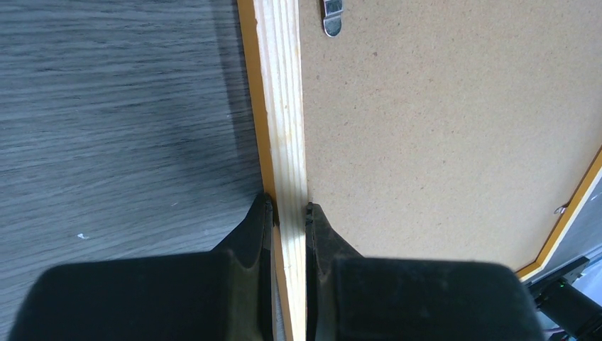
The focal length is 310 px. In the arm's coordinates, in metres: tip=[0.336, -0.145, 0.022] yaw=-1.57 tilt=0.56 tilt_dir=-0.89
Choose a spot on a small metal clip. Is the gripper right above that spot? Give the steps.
Small metal clip: pixel (331, 21)
Spot straight below the gripper: (285, 198)
Error right in the picture ~ 0.019 m
Error up in the picture ~ 0.082 m
Picture right, in the arm's axes = (cos(yaw), sin(yaw)) = (cos(-1.57), sin(-1.57)) = (0.001, -1.000)
Picture up, in the arm's axes = (-sin(yaw), cos(yaw)) = (1.000, 0.001)
Move = error right * picture right + error up * picture up = 0.019 * (0.001, -1.000) + 0.082 * (1.000, 0.001) = (0.082, -0.019) m
New position = tip + move = (0.336, -0.145) + (0.082, -0.019) = (0.418, -0.164) m
Distance to move = sqrt(0.082**2 + (-0.019)**2) = 0.084 m
Lined up (within 0.02 m)? 0.084 >= 0.02, so no
